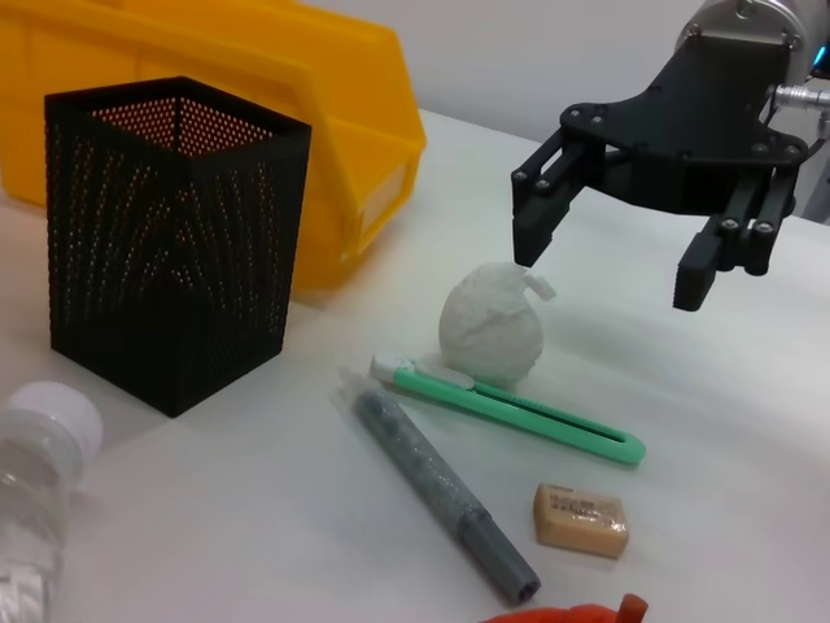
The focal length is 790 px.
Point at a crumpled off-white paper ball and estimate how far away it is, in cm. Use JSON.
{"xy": [490, 326], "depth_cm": 35.4}
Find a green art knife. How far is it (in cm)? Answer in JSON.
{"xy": [512, 404], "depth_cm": 36.3}
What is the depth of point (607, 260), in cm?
55.5
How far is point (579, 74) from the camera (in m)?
0.779
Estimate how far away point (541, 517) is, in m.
0.301
